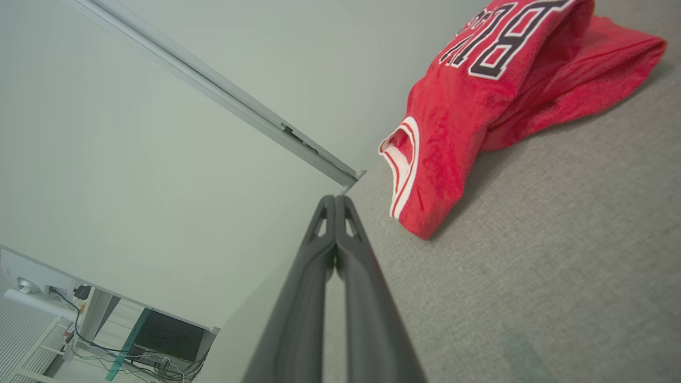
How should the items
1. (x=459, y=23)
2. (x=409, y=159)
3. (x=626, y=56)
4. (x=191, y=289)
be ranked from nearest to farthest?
(x=626, y=56)
(x=409, y=159)
(x=459, y=23)
(x=191, y=289)

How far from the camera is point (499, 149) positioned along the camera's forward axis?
229 millimetres

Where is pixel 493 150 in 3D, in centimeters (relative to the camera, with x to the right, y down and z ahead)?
(13.9, -3.5, 23.3)

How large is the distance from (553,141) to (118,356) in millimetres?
2389

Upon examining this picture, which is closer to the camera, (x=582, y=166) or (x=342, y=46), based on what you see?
(x=582, y=166)

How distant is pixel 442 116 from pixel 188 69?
64.9 centimetres

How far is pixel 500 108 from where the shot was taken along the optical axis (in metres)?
0.191

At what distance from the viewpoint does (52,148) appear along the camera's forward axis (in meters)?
0.708

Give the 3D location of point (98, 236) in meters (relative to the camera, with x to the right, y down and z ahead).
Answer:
(-0.840, 0.169, 0.883)

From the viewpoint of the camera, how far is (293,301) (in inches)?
2.45

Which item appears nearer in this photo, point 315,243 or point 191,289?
point 315,243

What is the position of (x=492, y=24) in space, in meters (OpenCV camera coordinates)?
(0.118, -0.126, 0.196)

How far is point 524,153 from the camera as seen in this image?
0.680 feet

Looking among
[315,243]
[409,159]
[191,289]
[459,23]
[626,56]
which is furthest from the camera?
[191,289]

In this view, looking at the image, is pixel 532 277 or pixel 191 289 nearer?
pixel 532 277

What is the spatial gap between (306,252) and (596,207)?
0.178 m

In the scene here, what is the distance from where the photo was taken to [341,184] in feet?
2.645

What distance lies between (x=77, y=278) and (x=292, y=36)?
1237 millimetres

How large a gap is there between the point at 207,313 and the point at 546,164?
4.400ft

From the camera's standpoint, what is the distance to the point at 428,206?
21.9 cm

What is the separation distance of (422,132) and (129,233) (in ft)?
3.417

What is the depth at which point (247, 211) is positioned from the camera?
85.1 cm

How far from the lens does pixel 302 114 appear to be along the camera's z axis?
0.690m
